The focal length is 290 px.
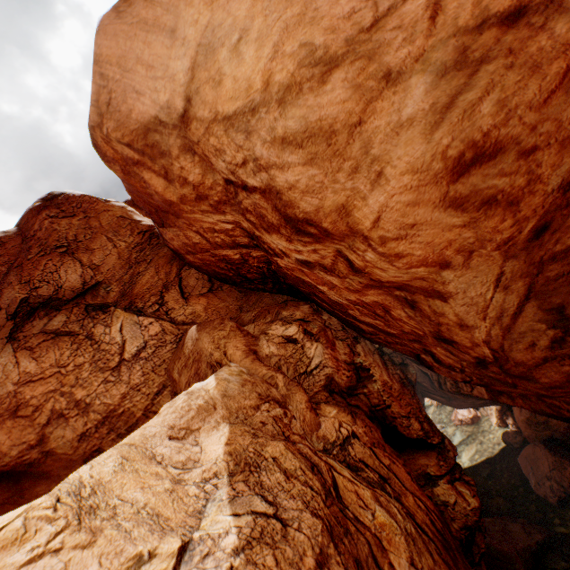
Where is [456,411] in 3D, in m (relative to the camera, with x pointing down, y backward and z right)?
(14.33, -32.55, 19.40)

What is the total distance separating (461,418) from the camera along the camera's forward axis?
31268 mm

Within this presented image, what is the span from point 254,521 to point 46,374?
1216 cm

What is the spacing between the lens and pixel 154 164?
1051 cm

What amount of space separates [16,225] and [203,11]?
21.0 meters

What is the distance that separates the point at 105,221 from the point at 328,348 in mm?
17355

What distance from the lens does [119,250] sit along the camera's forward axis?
61.6 ft

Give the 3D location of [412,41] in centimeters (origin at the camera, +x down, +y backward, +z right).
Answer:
(-535, -632, 280)

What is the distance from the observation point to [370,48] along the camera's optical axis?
6.45 metres

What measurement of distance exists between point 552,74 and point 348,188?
4.43m

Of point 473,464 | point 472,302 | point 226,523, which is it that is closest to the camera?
point 226,523

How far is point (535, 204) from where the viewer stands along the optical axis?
22.2 ft

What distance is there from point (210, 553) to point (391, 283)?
795 cm

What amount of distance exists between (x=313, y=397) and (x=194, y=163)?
9829 millimetres

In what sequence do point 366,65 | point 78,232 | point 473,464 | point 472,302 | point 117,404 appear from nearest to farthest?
point 366,65, point 472,302, point 117,404, point 78,232, point 473,464

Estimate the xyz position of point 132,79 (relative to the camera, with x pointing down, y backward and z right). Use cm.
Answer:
(-637, -889, -473)

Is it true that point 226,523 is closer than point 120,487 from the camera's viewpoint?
Yes

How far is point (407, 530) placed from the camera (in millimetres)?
7188

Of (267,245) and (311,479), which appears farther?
(267,245)

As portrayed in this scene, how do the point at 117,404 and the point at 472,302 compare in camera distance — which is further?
the point at 117,404

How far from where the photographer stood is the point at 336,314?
14.1 m

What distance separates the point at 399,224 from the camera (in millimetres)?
7511

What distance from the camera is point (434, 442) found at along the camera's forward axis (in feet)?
41.8
